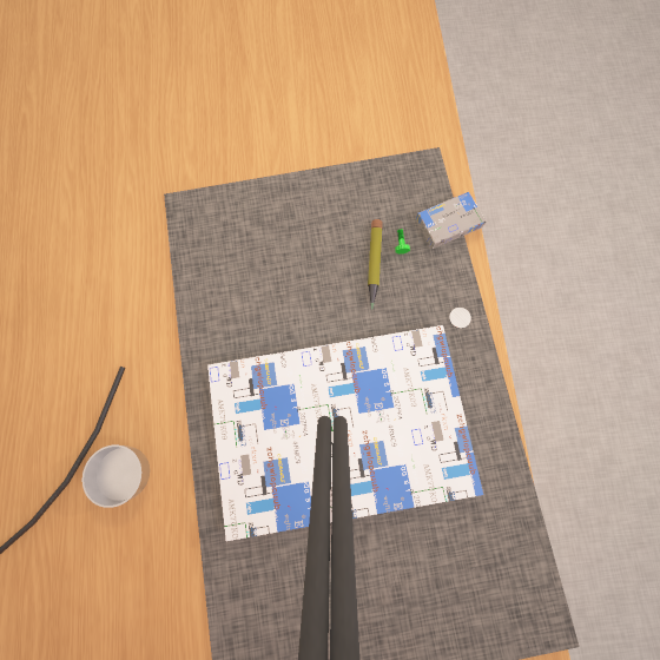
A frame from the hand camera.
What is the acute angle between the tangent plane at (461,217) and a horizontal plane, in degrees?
0
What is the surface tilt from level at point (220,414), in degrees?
0
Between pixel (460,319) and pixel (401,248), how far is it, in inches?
4
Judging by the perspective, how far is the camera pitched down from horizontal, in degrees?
77
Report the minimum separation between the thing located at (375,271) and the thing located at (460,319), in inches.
3
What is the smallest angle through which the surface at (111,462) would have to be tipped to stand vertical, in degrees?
89
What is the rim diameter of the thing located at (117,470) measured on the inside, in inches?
2
